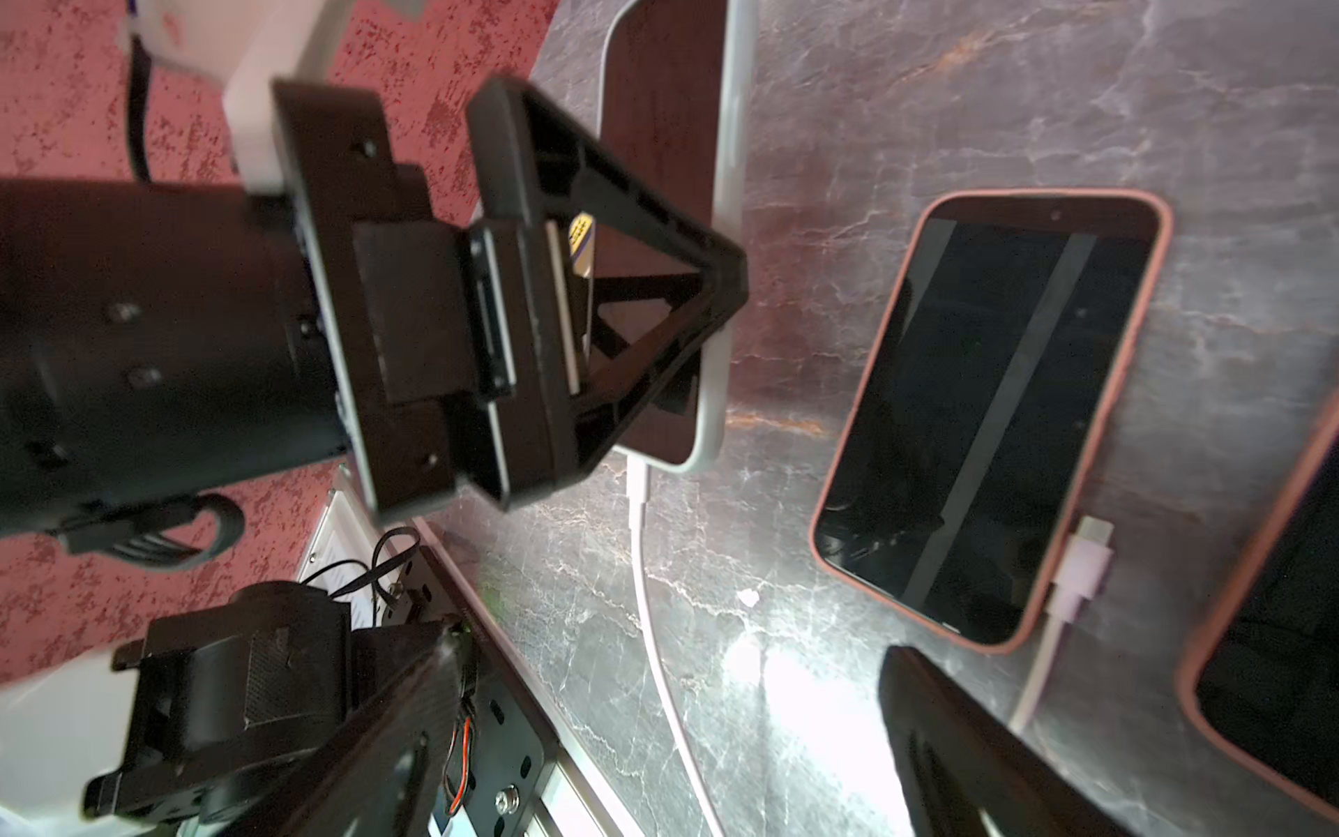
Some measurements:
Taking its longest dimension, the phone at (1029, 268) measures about 153 millimeters.
